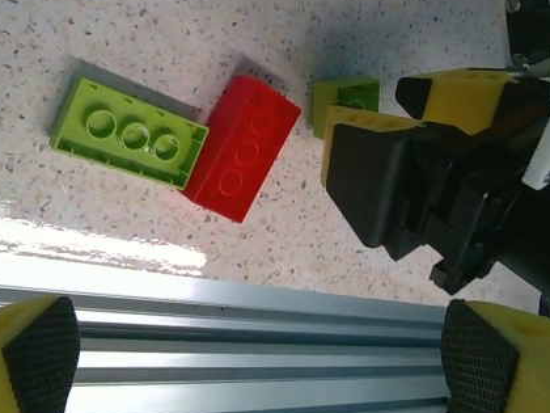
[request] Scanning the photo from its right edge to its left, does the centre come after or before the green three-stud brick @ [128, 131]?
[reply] before
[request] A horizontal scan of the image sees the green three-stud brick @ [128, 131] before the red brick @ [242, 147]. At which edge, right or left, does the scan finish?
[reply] right
